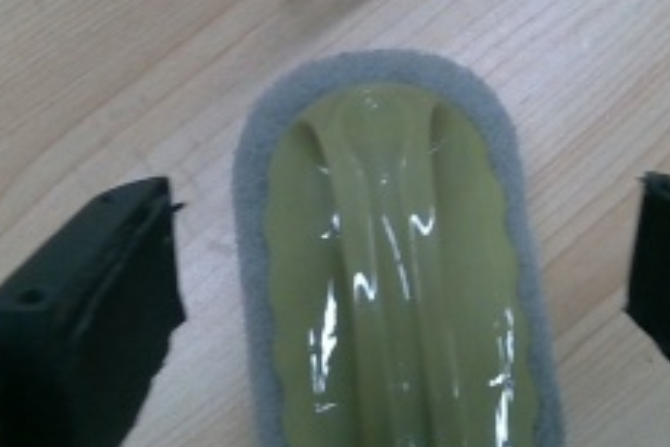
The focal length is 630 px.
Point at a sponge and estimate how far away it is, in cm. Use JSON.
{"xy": [404, 381], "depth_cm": 14.5}
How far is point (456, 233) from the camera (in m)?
0.157
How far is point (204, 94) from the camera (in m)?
0.200
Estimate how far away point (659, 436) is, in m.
0.176
